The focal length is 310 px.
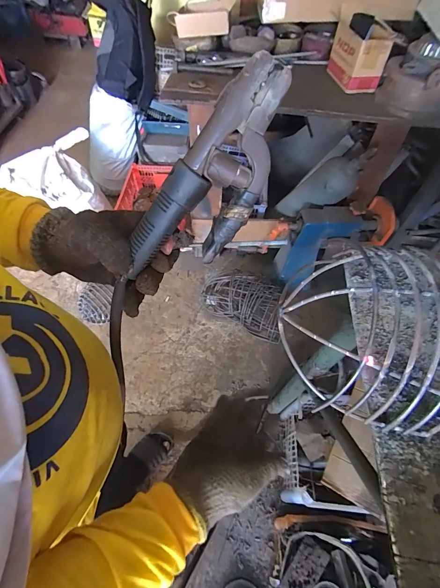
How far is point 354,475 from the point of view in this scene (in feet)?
2.858

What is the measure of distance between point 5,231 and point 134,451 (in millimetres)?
982

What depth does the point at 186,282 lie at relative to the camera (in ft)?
4.946

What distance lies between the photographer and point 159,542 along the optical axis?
0.954 ft

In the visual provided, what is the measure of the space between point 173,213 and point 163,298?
1197mm

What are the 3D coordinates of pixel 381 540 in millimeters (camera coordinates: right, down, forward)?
(458, 698, 874)

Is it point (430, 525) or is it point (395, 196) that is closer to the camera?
point (430, 525)

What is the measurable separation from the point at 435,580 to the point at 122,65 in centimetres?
175.6

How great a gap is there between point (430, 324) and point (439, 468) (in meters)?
0.181

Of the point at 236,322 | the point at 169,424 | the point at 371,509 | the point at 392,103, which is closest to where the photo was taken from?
the point at 371,509

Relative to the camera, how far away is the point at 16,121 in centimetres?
211.0

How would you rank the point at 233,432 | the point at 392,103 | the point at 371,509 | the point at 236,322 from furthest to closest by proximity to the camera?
the point at 236,322 > the point at 392,103 > the point at 371,509 > the point at 233,432

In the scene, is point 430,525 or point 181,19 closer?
point 430,525

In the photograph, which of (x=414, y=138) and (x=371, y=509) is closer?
(x=371, y=509)

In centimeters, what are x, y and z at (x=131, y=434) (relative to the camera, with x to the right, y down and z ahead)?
(-33.2, 52.7, 116.0)

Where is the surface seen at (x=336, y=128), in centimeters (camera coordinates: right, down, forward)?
(53.5, -75.8, 141.2)

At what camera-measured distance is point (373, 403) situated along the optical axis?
0.363 metres

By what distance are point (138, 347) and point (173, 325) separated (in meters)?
0.179

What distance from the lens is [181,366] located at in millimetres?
1287

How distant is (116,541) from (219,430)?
169 mm

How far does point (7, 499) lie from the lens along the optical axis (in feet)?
0.600

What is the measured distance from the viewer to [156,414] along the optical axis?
1.178 metres

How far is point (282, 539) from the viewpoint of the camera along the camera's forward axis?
968 millimetres
